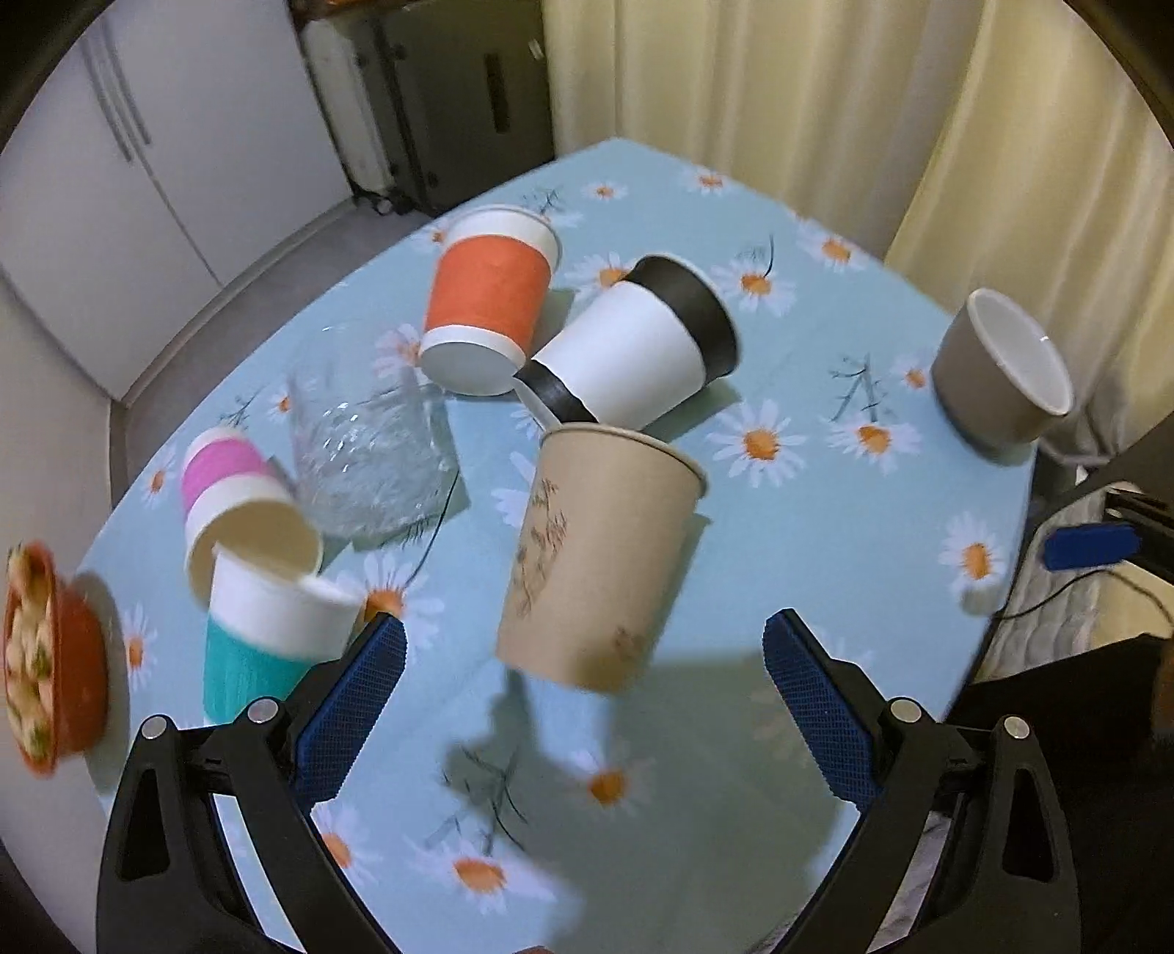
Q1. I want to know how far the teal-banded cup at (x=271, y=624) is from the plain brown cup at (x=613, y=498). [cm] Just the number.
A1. 13.5

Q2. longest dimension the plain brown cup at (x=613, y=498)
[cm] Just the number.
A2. 8.7

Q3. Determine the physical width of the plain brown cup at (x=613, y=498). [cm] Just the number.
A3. 5.7

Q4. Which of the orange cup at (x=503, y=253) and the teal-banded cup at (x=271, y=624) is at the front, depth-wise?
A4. teal-banded cup

